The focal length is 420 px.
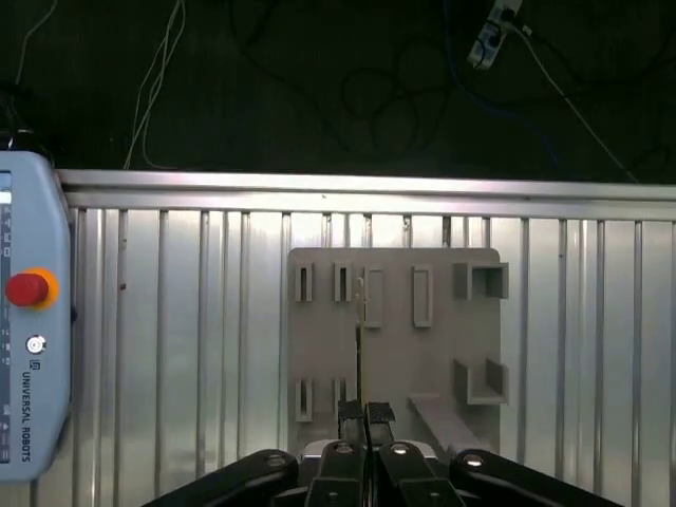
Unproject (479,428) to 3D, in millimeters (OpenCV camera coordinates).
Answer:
(139, 165, 406)

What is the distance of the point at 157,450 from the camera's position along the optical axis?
1.328ft

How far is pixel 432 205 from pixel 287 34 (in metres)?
1.058

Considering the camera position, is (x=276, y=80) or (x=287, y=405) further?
(x=276, y=80)

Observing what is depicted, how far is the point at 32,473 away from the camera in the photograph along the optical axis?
369 mm

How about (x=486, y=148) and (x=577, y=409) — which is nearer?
(x=577, y=409)

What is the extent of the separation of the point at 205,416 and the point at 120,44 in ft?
4.127

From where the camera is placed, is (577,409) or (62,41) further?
(62,41)

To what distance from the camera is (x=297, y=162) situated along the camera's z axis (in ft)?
4.037

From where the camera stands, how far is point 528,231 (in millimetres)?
420

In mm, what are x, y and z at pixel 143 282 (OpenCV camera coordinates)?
(-187, 22, 405)

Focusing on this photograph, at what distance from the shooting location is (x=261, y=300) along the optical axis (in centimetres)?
40.9

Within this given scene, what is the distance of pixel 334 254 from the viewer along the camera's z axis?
40.5 centimetres

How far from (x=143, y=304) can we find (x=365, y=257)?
0.725 feet

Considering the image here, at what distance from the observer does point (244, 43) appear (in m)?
1.237

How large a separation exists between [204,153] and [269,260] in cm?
92.9

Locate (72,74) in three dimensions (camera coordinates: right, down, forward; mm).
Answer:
(-783, -550, 1228)

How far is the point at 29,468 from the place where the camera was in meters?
0.368

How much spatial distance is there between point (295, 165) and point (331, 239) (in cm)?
86.3

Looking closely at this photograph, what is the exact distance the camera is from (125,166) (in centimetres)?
122.0

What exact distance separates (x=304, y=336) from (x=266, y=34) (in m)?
1.134
